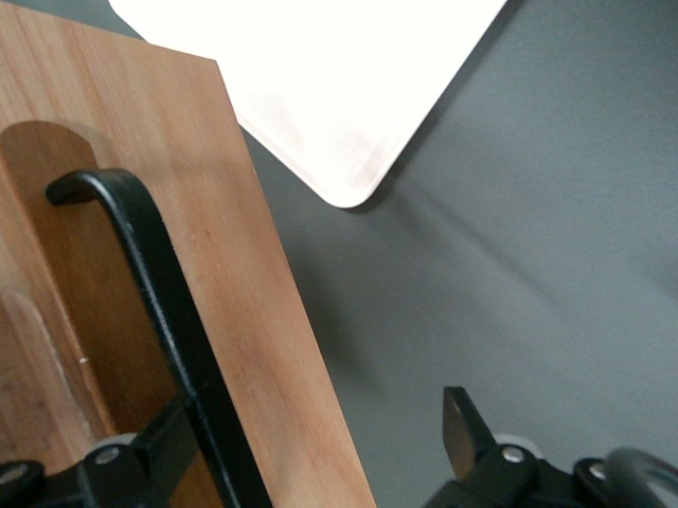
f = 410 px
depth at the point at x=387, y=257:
374 mm
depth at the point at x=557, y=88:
283 mm
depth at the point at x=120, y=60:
172 mm
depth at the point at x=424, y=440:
406 mm
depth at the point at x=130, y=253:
116 mm
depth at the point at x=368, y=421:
433 mm
